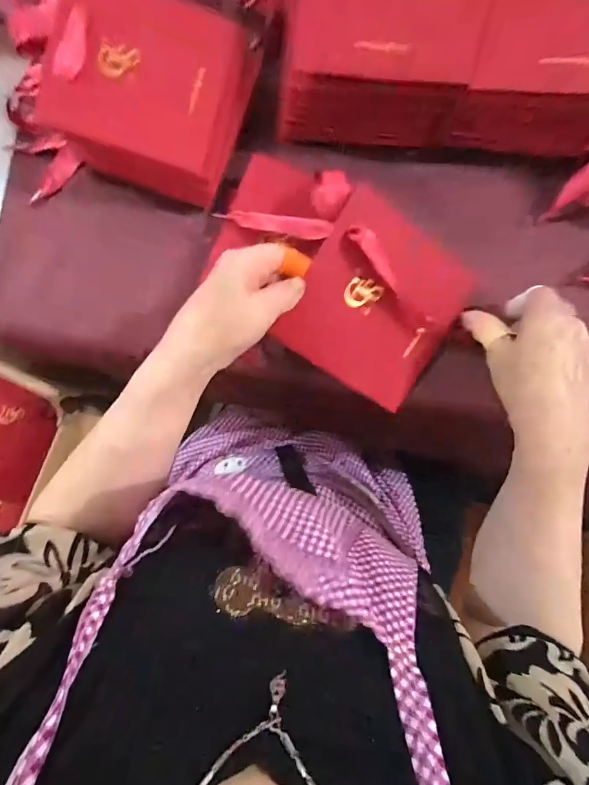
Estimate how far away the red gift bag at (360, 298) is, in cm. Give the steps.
Edge pixels: (417, 228), (326, 373)
True size ≈ 14.9 cm
Size in pixels = sqrt((417 - 326)^2 + (373 - 228)^2) = 171 px
Focal length ≈ 400 px
Depth = focal length * true size / size in pixels = 400 * 14.9 / 171 = 34.9 cm
